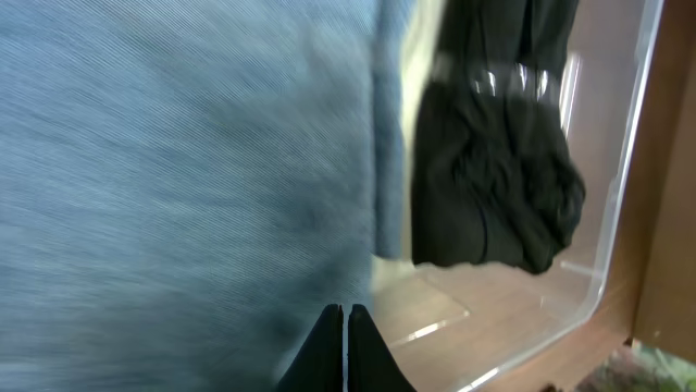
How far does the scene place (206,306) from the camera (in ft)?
0.373

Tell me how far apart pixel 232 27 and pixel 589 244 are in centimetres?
26.5

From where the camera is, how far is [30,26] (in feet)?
0.274

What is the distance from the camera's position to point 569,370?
0.626 meters

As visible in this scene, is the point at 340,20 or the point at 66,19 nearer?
the point at 66,19

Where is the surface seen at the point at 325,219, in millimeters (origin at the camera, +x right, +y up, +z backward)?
(-9, -9, -137)

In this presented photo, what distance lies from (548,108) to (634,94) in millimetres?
99

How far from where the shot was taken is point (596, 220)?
0.245m

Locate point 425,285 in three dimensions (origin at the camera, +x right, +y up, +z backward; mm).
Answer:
(49, -57, -226)

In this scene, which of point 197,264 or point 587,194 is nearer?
point 197,264

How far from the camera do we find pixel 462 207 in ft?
0.618

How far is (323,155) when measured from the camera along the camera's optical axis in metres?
0.130

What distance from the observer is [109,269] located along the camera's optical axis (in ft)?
0.315

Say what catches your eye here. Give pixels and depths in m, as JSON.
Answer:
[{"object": "blue cloth", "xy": [163, 163], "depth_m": 0.100}, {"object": "container wall", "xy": [614, 207], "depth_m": 0.239}, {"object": "black garment", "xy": [491, 186], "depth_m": 0.185}]

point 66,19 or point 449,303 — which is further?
point 449,303

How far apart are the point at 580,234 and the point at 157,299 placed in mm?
267

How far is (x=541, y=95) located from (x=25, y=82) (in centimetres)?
19.6

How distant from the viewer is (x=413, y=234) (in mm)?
199
